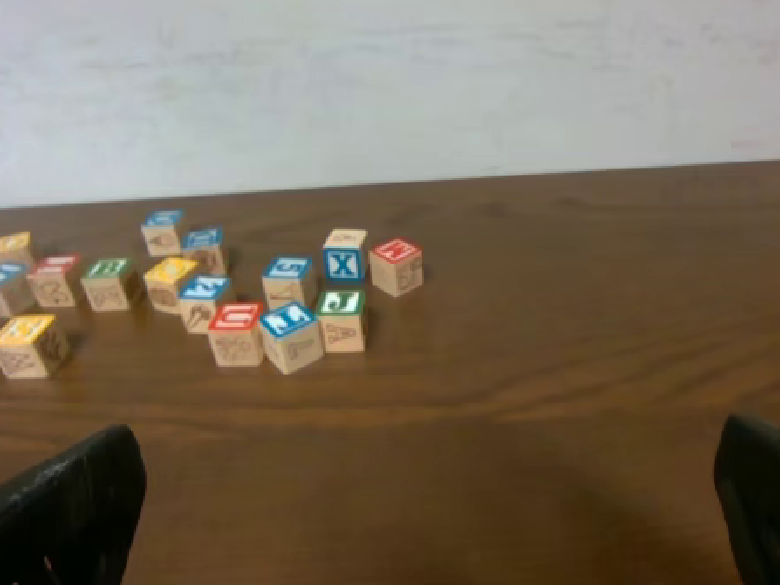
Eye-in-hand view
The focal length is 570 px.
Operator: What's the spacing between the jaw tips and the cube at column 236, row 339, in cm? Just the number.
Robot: 29.2
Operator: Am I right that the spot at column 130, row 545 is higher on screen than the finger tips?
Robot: no
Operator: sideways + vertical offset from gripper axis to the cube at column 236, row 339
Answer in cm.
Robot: left: 11.9 / down: 12.1
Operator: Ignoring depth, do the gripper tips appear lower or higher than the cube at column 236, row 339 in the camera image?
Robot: lower
